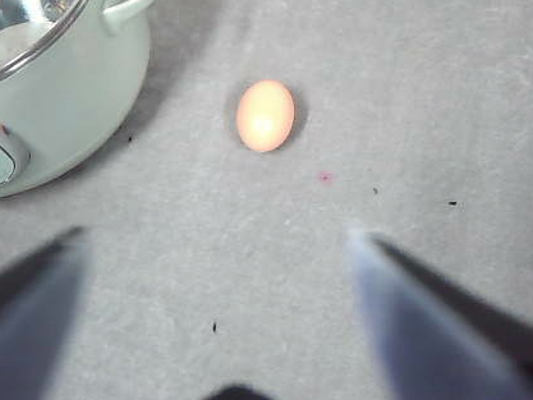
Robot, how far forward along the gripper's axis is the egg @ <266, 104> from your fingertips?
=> 285mm
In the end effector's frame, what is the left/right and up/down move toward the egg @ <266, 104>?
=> 28mm right, then 64mm down
